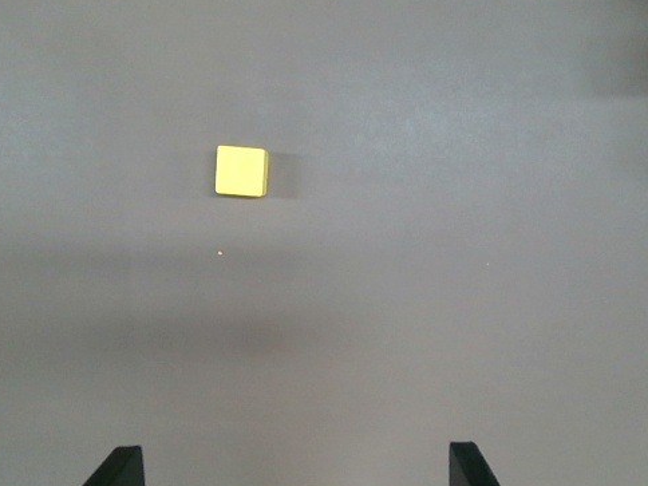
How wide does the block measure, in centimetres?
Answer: Probably around 5.2 centimeters.
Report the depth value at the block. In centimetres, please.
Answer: Estimated at 54.2 centimeters.
